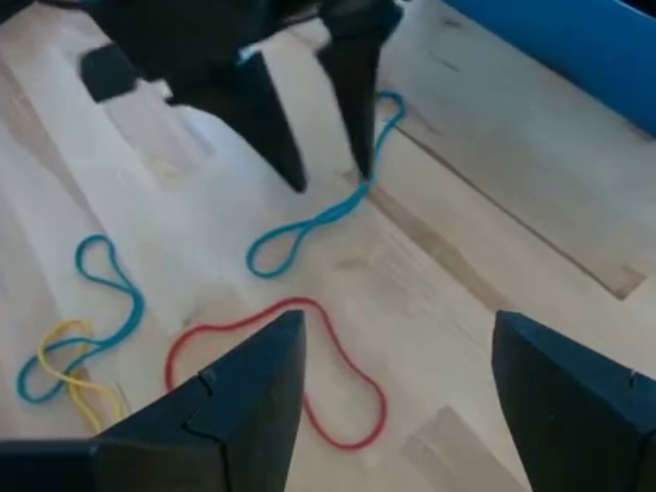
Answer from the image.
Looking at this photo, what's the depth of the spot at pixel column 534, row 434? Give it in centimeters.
8.5cm
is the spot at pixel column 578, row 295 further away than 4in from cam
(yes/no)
yes
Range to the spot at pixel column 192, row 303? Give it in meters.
0.285m
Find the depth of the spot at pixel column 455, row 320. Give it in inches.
9.3in
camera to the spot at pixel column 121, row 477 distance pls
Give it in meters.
0.037m
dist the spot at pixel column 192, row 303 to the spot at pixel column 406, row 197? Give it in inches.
5.2in
